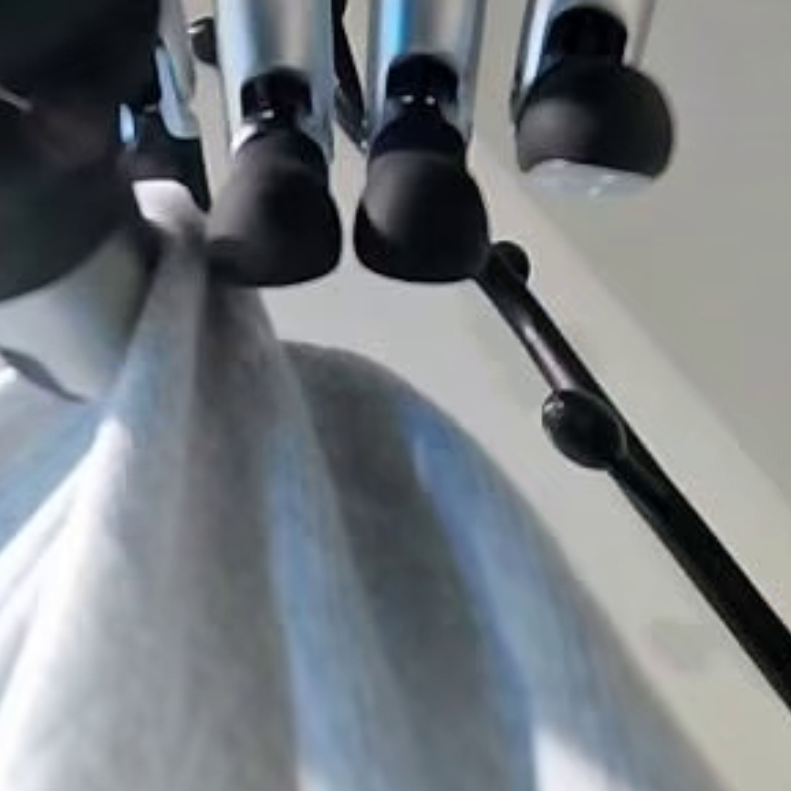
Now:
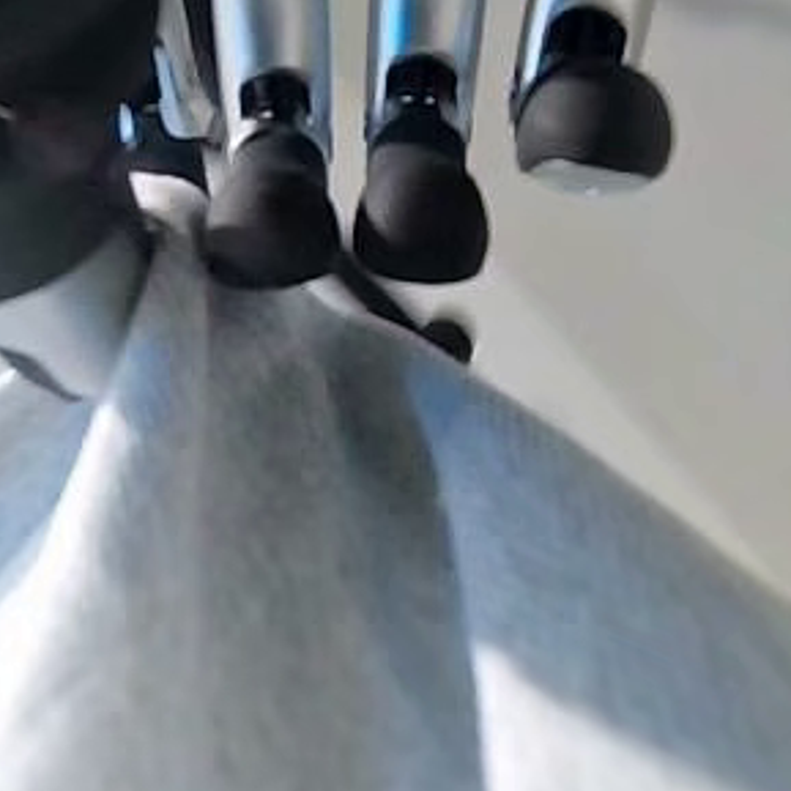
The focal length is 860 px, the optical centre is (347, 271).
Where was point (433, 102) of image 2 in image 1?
on the gripper
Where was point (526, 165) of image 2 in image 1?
on the gripper
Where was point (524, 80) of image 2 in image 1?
on the gripper
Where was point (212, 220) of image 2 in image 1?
on the gripper
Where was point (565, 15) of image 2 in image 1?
on the gripper
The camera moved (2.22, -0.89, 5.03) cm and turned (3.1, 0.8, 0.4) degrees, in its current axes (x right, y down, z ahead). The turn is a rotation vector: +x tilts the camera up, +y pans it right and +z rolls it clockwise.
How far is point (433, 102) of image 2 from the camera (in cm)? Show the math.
In image 1: it moves with the camera, so can't triangulate
Estimated depth ≈ 13.9 cm
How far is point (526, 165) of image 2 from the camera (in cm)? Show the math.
In image 1: it moves with the camera, so can't triangulate
Estimated depth ≈ 12.2 cm
